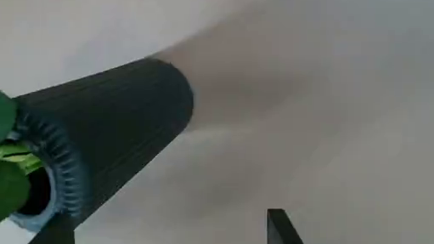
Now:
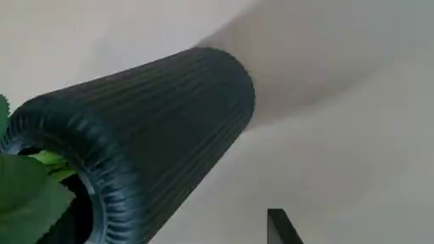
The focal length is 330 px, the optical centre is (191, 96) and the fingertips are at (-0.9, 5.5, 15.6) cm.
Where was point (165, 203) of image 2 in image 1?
[106, 188]
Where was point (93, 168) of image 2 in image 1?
[55, 160]
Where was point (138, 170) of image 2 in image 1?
[89, 163]
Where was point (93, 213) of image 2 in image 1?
[51, 192]
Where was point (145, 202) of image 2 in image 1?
[91, 187]
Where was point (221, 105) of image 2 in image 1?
[161, 113]
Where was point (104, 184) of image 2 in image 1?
[63, 172]
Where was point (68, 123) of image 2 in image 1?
[38, 125]
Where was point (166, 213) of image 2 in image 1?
[105, 196]
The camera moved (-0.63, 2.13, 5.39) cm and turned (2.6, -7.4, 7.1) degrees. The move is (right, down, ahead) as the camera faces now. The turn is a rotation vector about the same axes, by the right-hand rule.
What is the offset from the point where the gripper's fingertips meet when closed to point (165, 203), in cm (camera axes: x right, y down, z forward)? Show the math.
Same point in image 1: (106, 188)
Lens distortion: small
With the camera's turn undone = (106, 188) rotated by (-2.6, 7.4, -7.1) degrees = (162, 209)
Shift in y = 209 - 203 = 6 px, too small to triangulate
Estimated depth ≈ 15.3 cm
Right of the camera = (x - centre x) * depth / focal length = (165 - 191) * 15.3 / 330 = -1.2 cm
Down from the camera = (y - centre y) * depth / focal length = (203 - 96) * 15.3 / 330 = 5.0 cm
Offset = (right, down, depth) - fingertips = (-1.2, 5.0, 15.3) - (-0.9, 5.5, 15.6) = (-0.3, -0.5, -0.3) cm
Is that point where the fingertips would close? yes
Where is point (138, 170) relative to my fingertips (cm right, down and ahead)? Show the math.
Same point in image 1: (89, 163)
Lens distortion: small
With the camera's turn undone = (89, 163) rotated by (-2.6, 7.4, -7.1) degrees = (143, 186)
Shift in y = 186 - 170 = 16 px
Pixels from centre = 186 - 96 = 90 px
Depth = (focal length * move down - pixels from centre * move ahead) / shift = (330 * 2.13 - 90 * 5.39) / 16 = (702.9 - 485.1) / 16 = 217.8 / 16 = 13.6 cm
Right of the camera = (x - centre x) * depth / focal length = (138 - 191) * 13.6 / 330 = -2.2 cm
Down from the camera = (y - centre y) * depth / focal length = (170 - 96) * 13.6 / 330 = 3.0 cm
Offset = (right, down, depth) - fingertips = (-2.2, 3.0, 13.6) - (-0.9, 5.5, 15.6) = (-1.3, -2.5, -2.0) cm
Is that point where the fingertips would close? no
